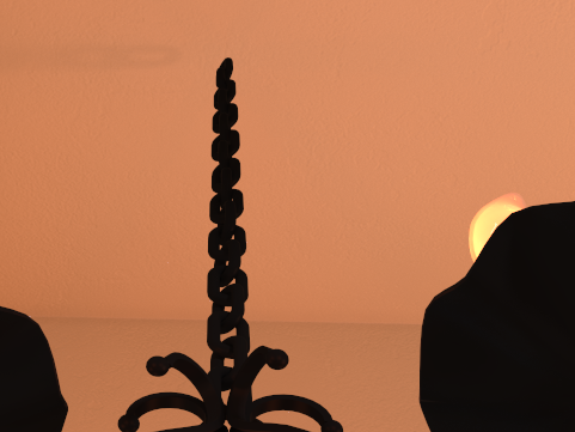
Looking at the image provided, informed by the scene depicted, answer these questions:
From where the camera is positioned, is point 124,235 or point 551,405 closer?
point 551,405

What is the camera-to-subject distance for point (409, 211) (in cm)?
145

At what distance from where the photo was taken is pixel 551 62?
1351mm

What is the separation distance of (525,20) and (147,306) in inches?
24.7

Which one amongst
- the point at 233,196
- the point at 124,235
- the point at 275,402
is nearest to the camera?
the point at 275,402

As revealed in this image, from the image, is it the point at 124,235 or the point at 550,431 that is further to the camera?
the point at 124,235

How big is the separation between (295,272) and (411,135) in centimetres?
25

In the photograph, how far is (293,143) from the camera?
1.39 meters

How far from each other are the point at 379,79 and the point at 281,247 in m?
0.27

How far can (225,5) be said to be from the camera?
129 cm

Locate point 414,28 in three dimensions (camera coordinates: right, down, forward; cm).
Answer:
(15, -22, 132)

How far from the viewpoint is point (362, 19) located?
131 centimetres

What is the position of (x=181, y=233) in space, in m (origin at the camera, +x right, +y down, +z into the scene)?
(-0.15, 0.02, 1.45)

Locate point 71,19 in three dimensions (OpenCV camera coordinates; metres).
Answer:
(-0.26, -0.23, 1.29)

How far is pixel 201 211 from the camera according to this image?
4.69ft

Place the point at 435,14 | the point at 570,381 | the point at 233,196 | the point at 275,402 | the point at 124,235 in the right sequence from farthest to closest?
the point at 124,235 > the point at 435,14 > the point at 233,196 > the point at 275,402 > the point at 570,381

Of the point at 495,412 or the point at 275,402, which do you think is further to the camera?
the point at 275,402

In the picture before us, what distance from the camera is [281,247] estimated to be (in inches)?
57.7

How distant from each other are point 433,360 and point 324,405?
100cm

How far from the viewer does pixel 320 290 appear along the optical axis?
151 centimetres

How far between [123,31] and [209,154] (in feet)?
0.63

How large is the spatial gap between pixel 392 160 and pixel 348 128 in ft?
0.25

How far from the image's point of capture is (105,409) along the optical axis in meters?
1.32
